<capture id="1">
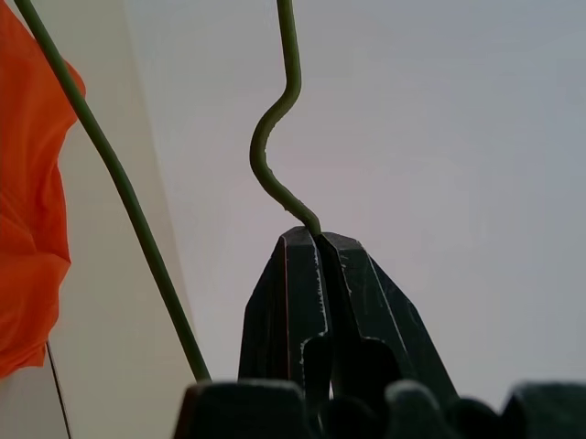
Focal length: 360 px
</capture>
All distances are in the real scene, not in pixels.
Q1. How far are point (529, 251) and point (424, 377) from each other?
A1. 0.597 m

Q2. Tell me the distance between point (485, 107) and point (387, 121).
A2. 0.149 m

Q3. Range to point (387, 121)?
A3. 0.554 m

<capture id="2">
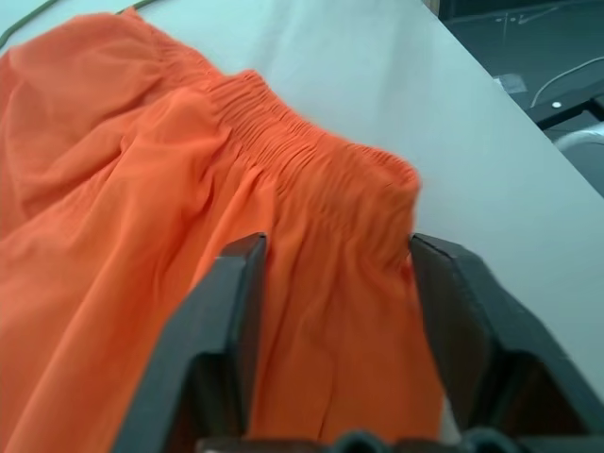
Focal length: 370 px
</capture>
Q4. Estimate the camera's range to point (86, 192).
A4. 0.137 m

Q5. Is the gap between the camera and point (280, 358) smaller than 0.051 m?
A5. no

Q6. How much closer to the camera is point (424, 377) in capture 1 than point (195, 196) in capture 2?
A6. 0.065 m

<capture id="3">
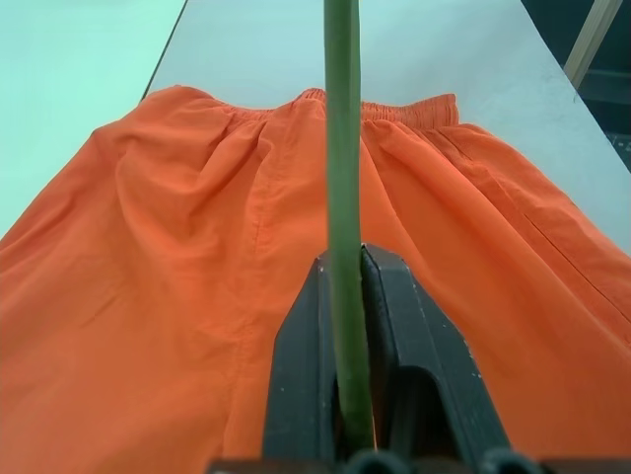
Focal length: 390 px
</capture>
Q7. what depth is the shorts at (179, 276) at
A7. 0.225 m

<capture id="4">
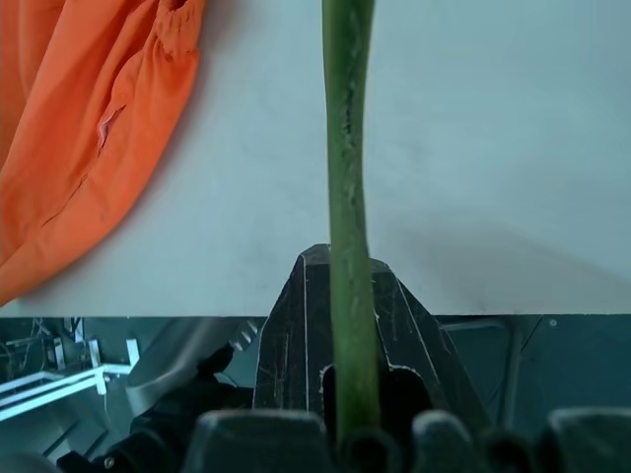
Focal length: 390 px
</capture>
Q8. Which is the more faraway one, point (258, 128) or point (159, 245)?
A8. point (159, 245)

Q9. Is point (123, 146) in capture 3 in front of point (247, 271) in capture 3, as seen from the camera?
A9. no

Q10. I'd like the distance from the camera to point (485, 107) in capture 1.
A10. 0.545 m

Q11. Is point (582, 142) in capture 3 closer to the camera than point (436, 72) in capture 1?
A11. yes

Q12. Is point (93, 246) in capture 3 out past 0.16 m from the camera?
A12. yes

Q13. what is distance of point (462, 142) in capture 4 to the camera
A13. 0.131 m

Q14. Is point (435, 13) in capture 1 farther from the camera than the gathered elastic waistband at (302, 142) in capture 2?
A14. yes

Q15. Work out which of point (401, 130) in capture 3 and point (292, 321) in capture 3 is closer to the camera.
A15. point (292, 321) in capture 3

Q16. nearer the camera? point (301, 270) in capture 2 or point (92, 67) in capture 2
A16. point (301, 270) in capture 2

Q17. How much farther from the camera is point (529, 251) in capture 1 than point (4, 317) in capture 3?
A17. 0.326 m

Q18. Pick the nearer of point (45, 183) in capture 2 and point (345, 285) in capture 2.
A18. point (345, 285) in capture 2

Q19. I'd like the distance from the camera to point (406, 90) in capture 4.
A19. 0.141 m

